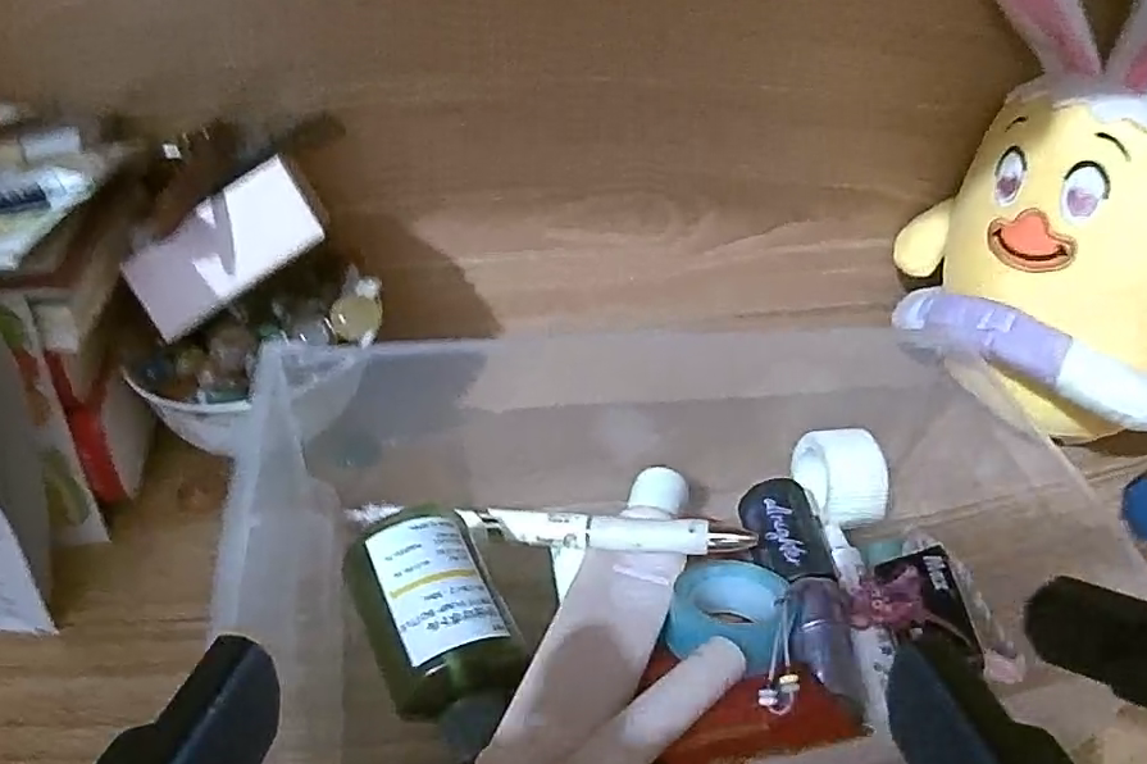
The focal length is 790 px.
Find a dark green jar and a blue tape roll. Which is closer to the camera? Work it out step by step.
Dark green jar: at (438, 624), depth: about 19.9 cm
Blue tape roll: at (715, 601), depth: about 23.4 cm
Comparison: 19.9 < 23.4
Answer: dark green jar
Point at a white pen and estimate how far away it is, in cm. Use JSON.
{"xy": [695, 537], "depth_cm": 24.7}
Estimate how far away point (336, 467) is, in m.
0.270
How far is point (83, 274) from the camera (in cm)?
22.5
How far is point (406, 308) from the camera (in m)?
0.368
